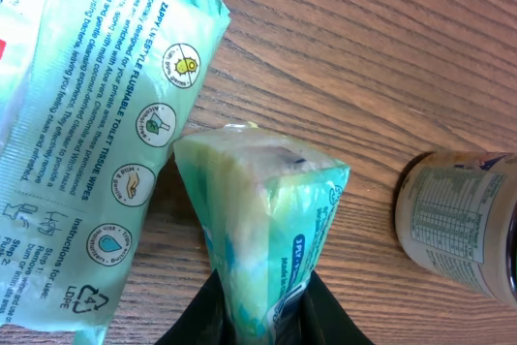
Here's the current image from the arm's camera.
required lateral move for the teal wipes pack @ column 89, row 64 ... left
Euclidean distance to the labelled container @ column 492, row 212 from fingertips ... 91 mm
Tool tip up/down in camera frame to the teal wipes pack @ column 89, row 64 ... up
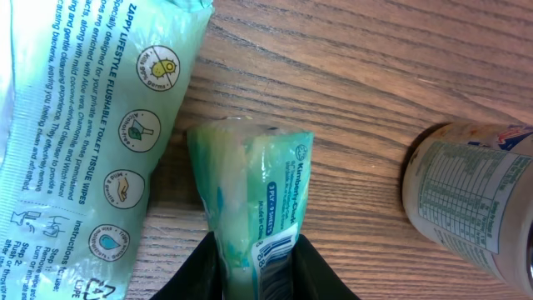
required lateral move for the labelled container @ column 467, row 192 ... right
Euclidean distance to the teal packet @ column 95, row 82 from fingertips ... 74 mm
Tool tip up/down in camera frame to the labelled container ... up
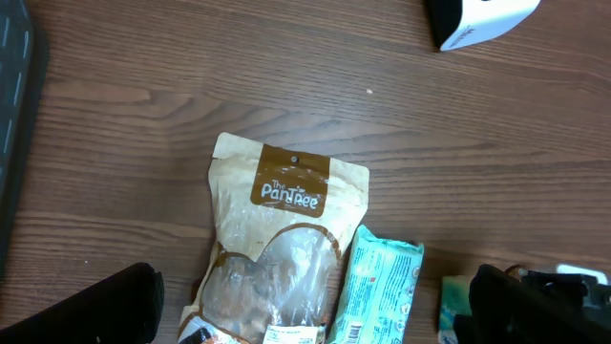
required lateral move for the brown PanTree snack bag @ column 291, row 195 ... left
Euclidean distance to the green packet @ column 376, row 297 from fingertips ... 242 mm
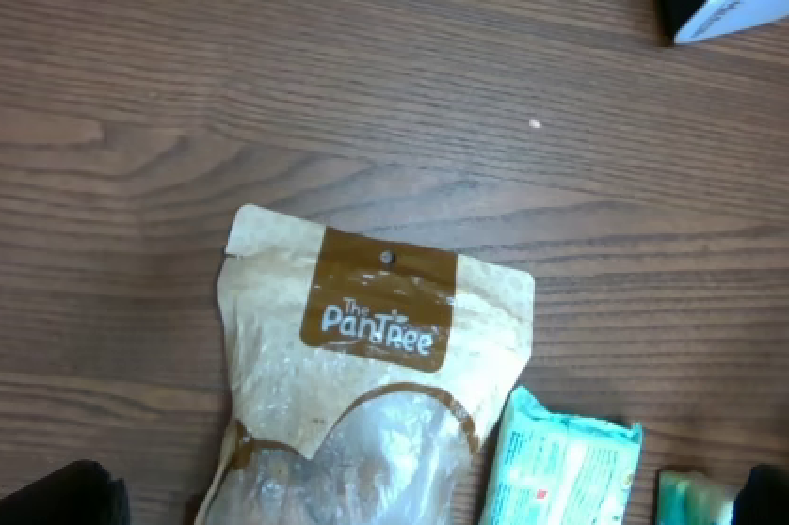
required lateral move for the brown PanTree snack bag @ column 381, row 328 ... left
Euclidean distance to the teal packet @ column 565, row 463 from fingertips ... 230 mm
